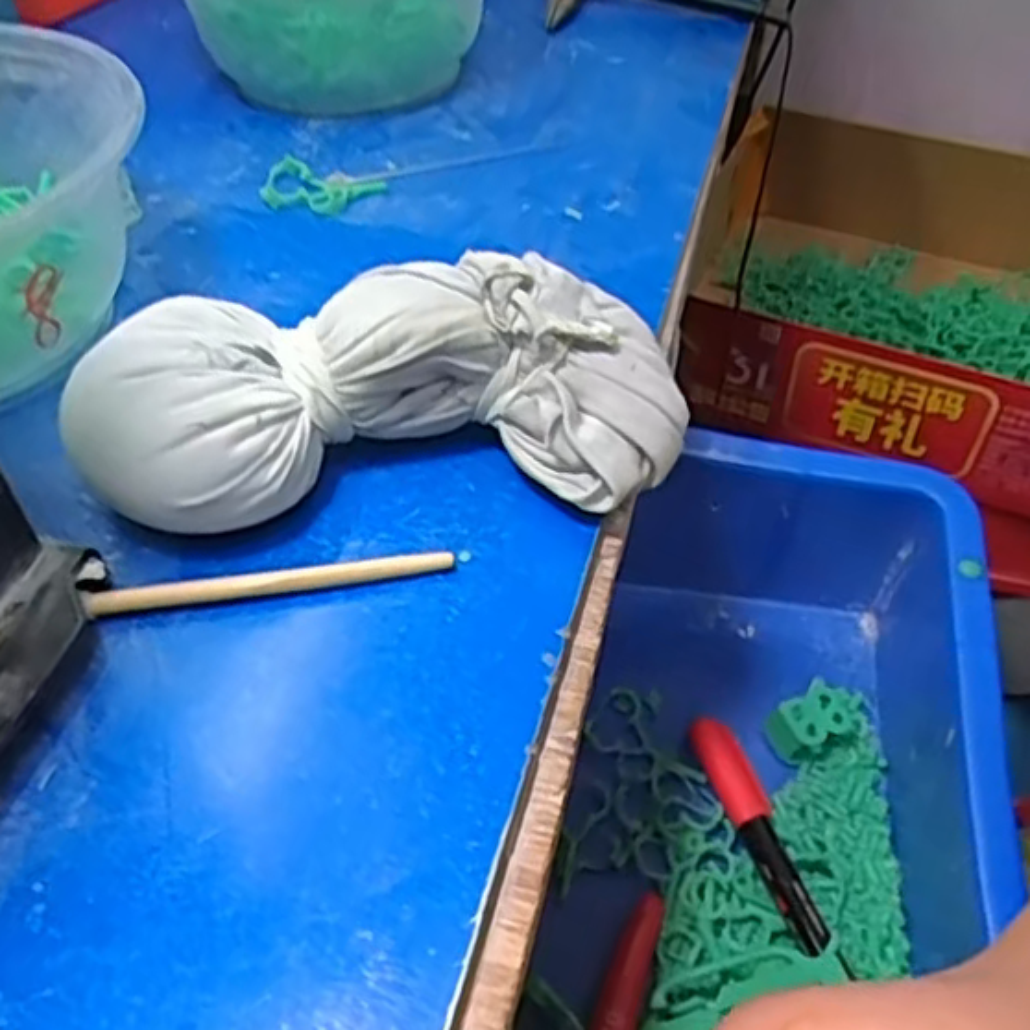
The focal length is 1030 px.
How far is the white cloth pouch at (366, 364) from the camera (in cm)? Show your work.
Edge pixels: (58, 407), (674, 375)
Physical size across the view: about 14.5 cm
Apparent size = sqrt((674 - 58)^2 + (407 - 375)^2) = 617 px
Depth = focal length * physical size / apparent size = 1030 * 14.5 / 617 = 24.2 cm
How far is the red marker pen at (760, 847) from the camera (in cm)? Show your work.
Edge pixels: (702, 717), (822, 953)
Physical size across the view: about 8.6 cm
Apparent size = sqrt((822 - 702)^2 + (953 - 717)^2) = 265 px
Depth = focal length * physical size / apparent size = 1030 * 8.6 / 265 = 33.4 cm
